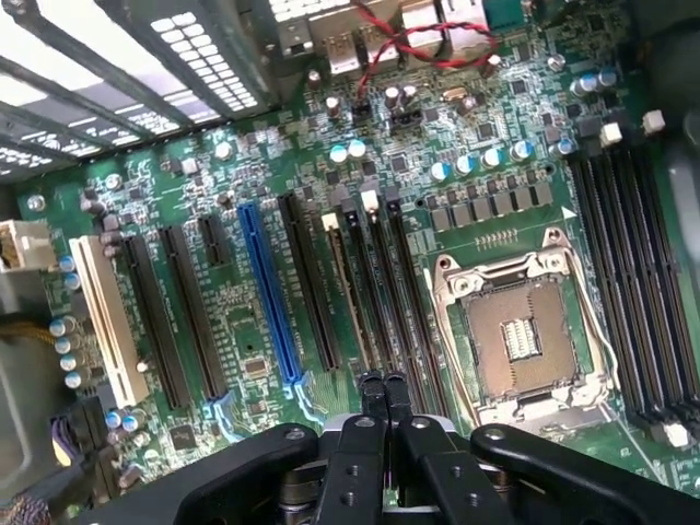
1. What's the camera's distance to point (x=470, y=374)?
218 millimeters.
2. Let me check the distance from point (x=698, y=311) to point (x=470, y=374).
119 millimeters.
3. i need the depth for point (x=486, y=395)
218 millimeters.
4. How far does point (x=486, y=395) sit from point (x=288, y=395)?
100 millimeters.
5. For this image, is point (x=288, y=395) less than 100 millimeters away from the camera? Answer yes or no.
No.
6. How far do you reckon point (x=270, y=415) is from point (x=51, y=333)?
120 millimeters.
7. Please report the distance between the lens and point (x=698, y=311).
215 millimeters.
